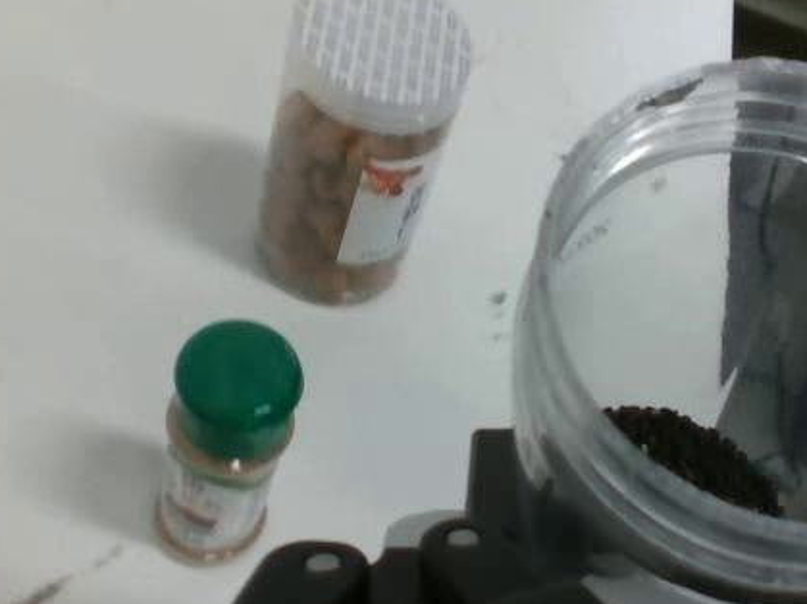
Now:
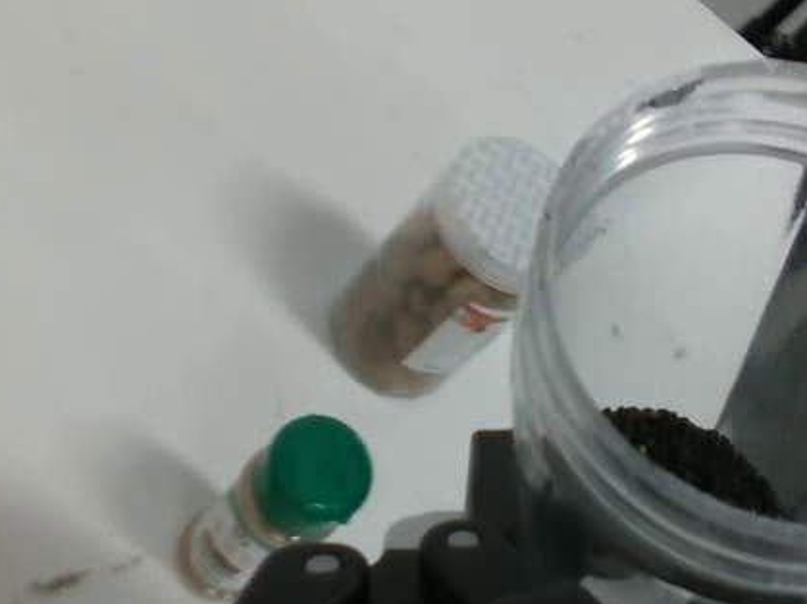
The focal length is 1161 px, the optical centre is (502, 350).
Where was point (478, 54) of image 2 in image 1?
out of view
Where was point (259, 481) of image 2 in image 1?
[182, 415]
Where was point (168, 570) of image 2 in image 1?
[152, 548]
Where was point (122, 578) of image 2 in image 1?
[105, 571]
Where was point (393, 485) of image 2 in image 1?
[376, 393]
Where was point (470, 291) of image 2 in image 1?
[366, 149]
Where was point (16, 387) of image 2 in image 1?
out of view
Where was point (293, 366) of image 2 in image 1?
[229, 305]
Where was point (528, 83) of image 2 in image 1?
out of view
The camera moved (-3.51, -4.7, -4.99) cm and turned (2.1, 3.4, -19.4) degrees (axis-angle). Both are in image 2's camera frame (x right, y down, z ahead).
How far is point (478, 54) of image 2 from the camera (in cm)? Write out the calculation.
Same point in image 1: out of view, so can't triangulate
Estimated depth: about 65.3 cm
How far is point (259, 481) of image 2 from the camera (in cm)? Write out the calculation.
Same point in image 1: (182, 415)
Lens distortion: small
Without the rotation = (182, 415) rotated by (-2.1, -3.4, 19.4) degrees = (97, 335)
Disparity in x = 97 - 259 = -162 px
Pixels from centre = 97 - 502 = -405 px
Depth = (focal length * move right - pixels from centre * move ahead) / disparity = (1161 * (-3.51) - (-405) * (-4.99)) / (-162) = (-4075.11 - 2020.95) / (-162) = -6096.06 / (-162) = 37.6 cm
